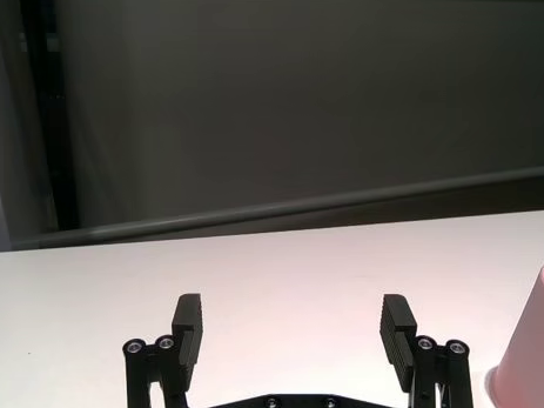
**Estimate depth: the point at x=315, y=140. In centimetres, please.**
92.7

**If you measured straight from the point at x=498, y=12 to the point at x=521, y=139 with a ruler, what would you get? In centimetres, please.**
33.4

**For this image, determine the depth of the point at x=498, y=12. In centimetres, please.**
95.3

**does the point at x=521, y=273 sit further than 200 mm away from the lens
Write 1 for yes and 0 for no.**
1

